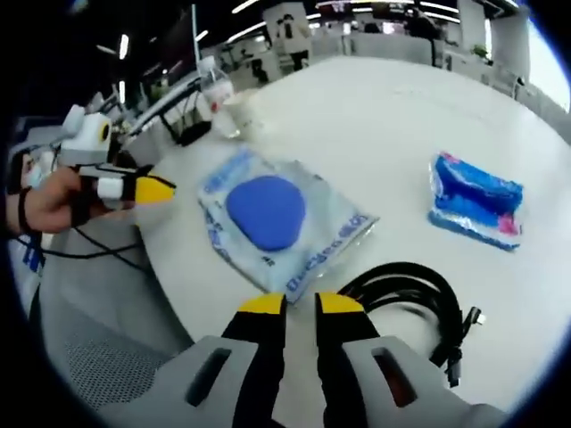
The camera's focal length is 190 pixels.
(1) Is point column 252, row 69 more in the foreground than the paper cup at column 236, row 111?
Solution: No
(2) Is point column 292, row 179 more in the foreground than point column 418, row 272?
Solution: No
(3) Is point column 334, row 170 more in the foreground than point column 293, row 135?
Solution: Yes
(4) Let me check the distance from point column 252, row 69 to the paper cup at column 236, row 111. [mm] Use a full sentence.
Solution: The distance of point column 252, row 69 from the paper cup at column 236, row 111 is about 4500 mm.
